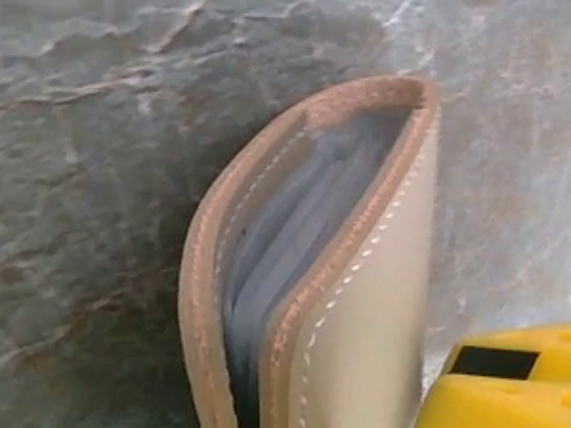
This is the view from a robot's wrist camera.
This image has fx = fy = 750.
[request] What's the distance to the point at (344, 287) from the camera position (meters)?
[reply] 0.087
[request] Find the distance between the point at (310, 109) and the camera. [meters]
[reply] 0.113
[request] How far off is the point at (453, 398) from whoever took this picture (meters)?
[reply] 0.131
[request] Next, the distance between the point at (344, 287) and the point at (453, 398). [meters]
[reply] 0.055
[request] What's the distance from my viewpoint to the point at (142, 226) (meters)?
[reply] 0.102
